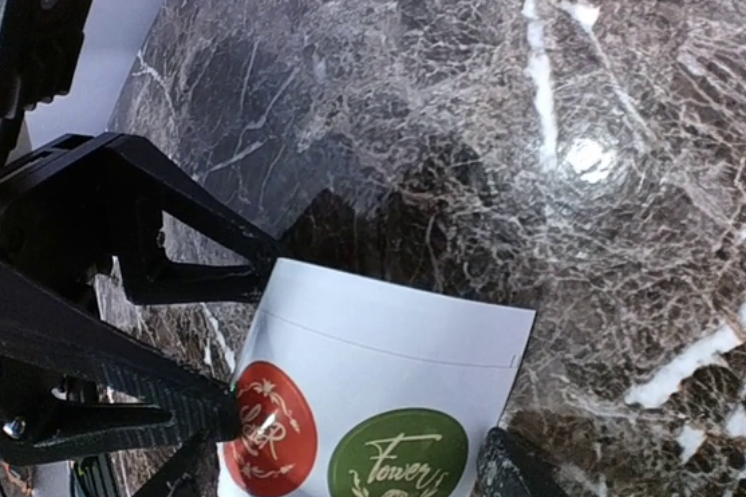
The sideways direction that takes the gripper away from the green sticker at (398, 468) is left.
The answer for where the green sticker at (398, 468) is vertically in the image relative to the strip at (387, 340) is down.
